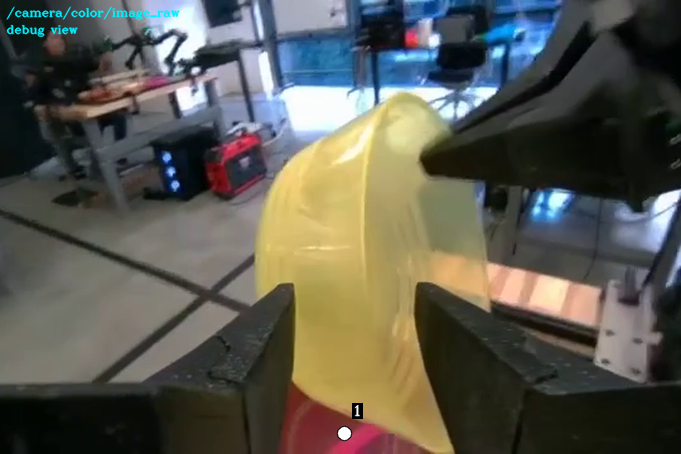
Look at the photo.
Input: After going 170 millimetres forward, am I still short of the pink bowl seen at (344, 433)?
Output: No
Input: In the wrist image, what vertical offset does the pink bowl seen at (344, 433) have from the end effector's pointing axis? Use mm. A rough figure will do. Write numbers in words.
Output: Down: one hundred sixty-two millimetres
